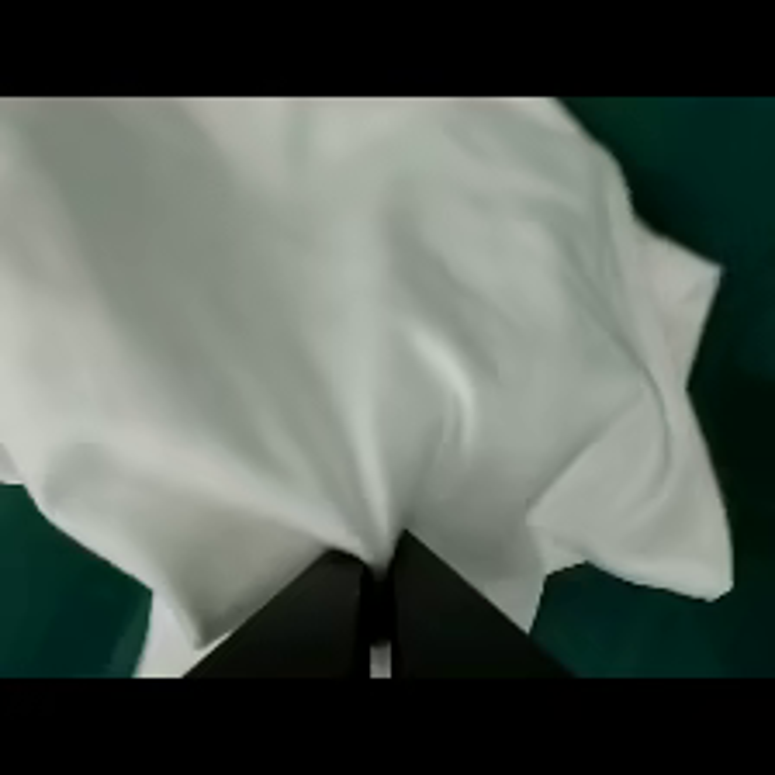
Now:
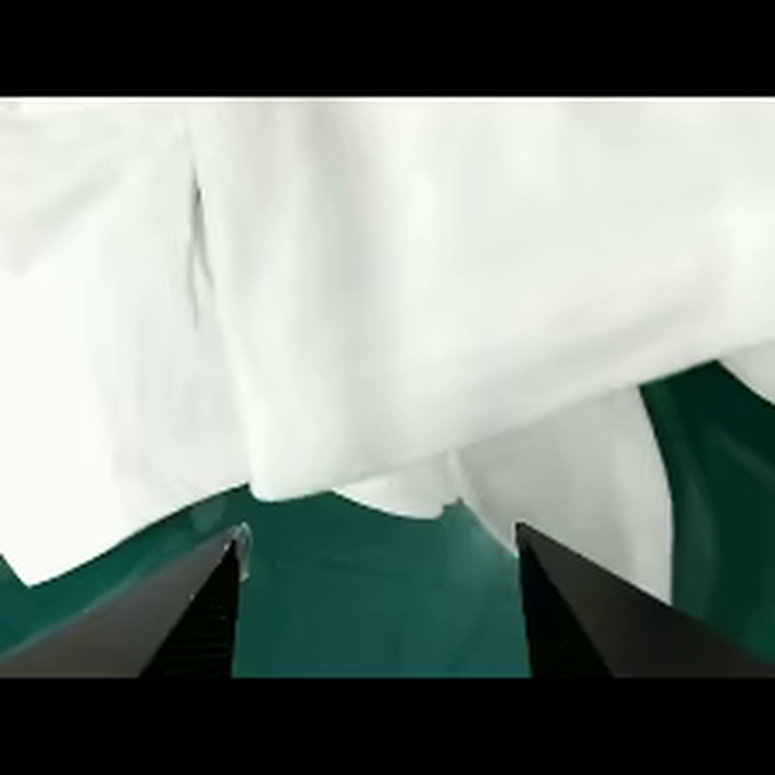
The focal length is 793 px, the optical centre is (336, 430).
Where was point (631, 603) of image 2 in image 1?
on the gripper
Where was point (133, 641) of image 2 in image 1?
on the gripper
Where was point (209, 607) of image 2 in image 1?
on the gripper
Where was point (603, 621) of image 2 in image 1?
on the gripper
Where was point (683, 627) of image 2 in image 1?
on the gripper
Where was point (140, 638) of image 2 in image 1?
on the gripper
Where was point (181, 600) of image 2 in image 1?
on the gripper
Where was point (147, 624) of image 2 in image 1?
on the gripper
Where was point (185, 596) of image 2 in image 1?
on the gripper
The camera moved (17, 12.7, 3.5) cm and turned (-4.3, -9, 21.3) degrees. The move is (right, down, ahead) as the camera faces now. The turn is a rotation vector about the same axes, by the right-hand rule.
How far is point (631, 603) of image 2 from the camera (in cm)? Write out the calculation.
Same point in image 1: it moves with the camera, so can't triangulate
Estimated depth ≈ 12.8 cm
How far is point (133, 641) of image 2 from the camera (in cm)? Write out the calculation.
Same point in image 1: it moves with the camera, so can't triangulate
Estimated depth ≈ 11.2 cm
